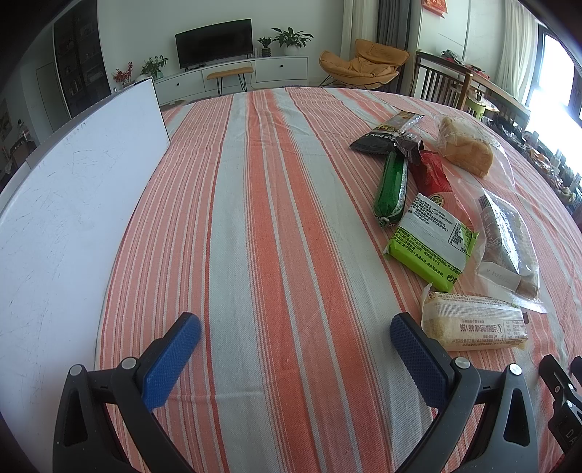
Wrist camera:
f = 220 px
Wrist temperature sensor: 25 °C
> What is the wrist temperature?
25 °C
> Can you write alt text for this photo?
A gripper's view of assorted snack packets on a striped cloth, with a living room behind.
> Work out how far the dark wrapper at (378, 140) is from the green stick pack at (392, 186). No need to be exact.
9 cm
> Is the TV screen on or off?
The screen is dark and looks switched off.
> How far is the pale cracker packet at (472, 323) from me, looking through this camera? No need to be exact.
9 cm
> Now find how far the pale cracker packet at (472, 323) is from the striped worktop at (275, 226). No need to be exact.
14 cm
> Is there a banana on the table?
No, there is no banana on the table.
